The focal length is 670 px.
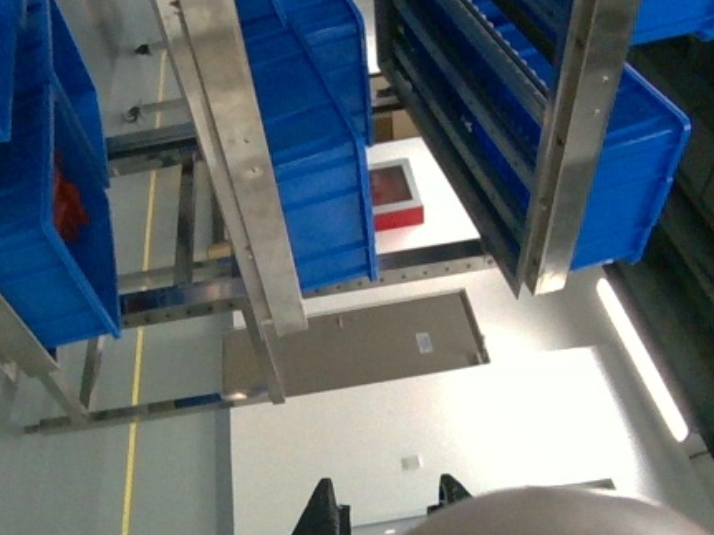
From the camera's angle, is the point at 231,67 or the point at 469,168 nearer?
the point at 231,67

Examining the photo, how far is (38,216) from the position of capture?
1.16m

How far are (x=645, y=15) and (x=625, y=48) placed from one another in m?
0.06

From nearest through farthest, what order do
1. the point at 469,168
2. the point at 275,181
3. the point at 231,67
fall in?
the point at 231,67 < the point at 275,181 < the point at 469,168

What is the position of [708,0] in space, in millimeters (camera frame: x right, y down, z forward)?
(485, -368, 984)

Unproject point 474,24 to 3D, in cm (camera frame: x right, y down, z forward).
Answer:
(24.8, -51.9, 148.8)

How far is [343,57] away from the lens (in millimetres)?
1594

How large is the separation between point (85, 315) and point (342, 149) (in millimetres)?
645

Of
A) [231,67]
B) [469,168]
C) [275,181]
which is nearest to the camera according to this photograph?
[231,67]

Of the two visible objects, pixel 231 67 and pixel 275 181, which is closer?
pixel 231 67

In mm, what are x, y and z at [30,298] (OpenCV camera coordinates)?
(-651, 62, 1291)

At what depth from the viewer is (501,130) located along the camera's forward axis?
150.6 cm

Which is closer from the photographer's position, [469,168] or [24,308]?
[24,308]

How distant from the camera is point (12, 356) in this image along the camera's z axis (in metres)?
1.39

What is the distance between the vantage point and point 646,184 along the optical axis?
52.20 inches

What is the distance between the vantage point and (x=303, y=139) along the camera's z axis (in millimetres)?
1191

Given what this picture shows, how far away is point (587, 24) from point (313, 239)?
0.60m

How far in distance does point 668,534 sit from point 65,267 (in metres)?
1.31

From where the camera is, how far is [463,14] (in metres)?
1.53

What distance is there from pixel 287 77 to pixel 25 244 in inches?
22.84

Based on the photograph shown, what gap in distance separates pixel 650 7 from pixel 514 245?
691 millimetres

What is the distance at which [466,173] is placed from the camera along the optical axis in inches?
70.63

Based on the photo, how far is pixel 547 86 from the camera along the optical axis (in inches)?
51.49
